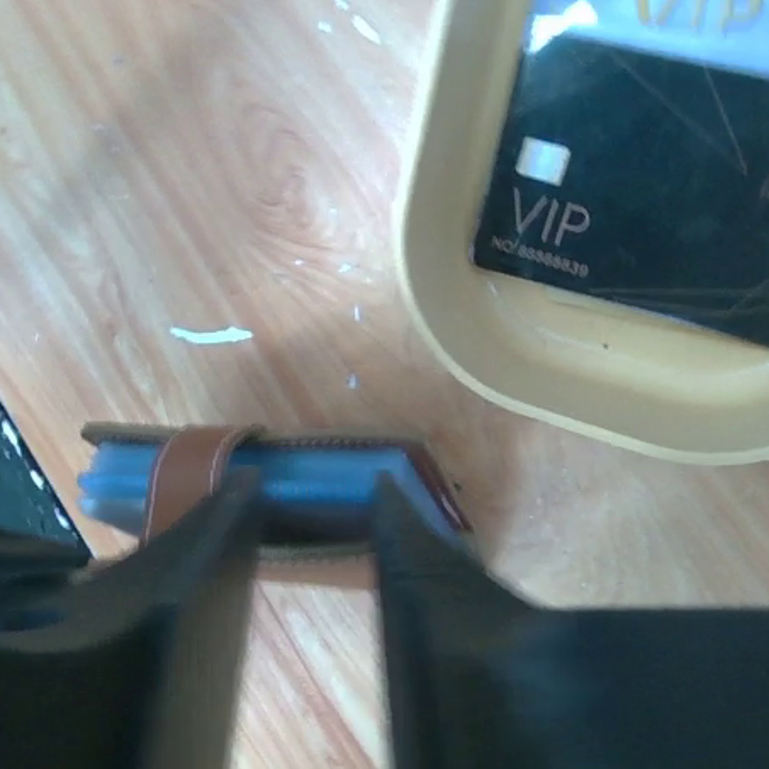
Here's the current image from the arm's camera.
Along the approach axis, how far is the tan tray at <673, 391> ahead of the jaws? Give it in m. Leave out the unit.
0.037
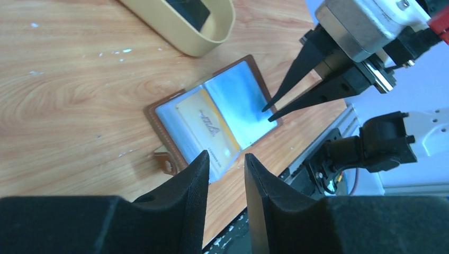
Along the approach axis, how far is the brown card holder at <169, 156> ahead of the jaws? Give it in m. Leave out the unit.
0.039
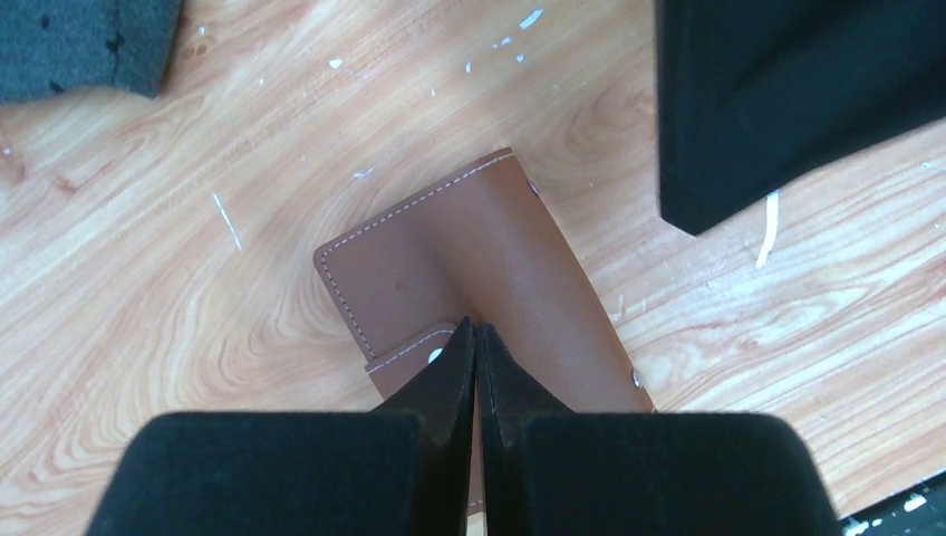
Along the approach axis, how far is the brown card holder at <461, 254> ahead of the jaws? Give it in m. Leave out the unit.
0.022
